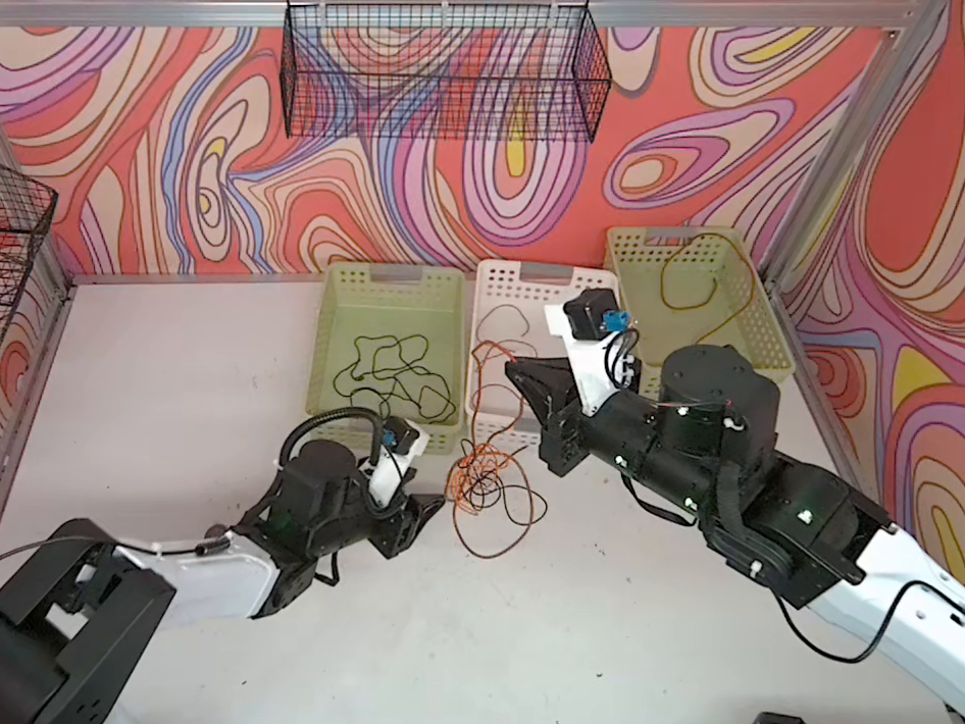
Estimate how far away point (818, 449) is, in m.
1.039
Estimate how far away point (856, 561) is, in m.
0.461
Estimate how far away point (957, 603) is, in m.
0.445
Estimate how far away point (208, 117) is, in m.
1.060
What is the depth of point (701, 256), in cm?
124.6
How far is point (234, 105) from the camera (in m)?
1.052
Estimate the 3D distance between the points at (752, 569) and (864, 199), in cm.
81.6
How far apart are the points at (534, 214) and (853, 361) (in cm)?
51.1
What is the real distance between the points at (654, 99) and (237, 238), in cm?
66.8
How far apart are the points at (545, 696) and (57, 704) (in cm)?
55.8
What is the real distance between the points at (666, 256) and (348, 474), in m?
0.782
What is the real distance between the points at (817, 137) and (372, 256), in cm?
69.5
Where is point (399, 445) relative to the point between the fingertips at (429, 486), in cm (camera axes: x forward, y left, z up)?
-11.6, 3.8, 6.4
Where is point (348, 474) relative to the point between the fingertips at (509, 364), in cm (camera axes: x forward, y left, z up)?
4.8, 14.6, -10.6
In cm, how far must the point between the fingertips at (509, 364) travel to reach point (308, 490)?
21.8
